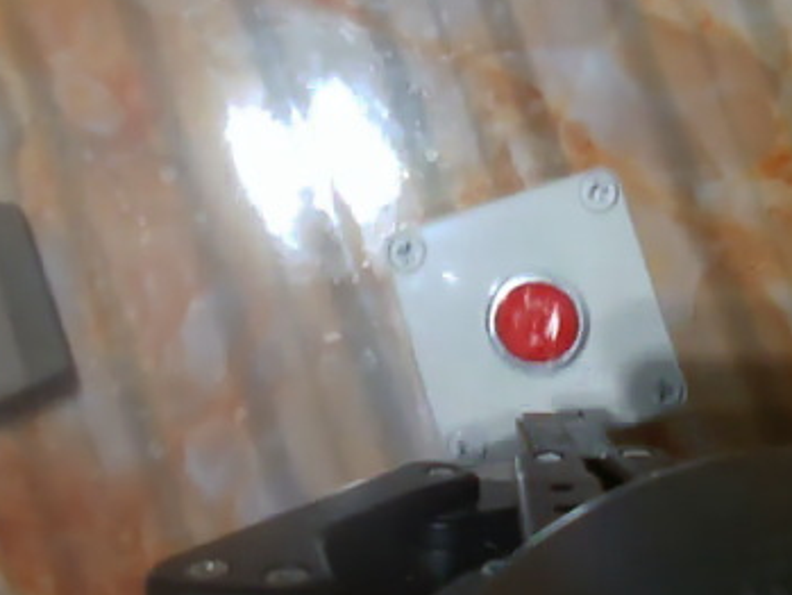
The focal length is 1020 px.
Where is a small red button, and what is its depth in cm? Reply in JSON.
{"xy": [534, 316], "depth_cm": 29.3}
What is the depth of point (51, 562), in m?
0.399
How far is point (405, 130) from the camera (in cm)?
39.6
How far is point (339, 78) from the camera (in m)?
0.399
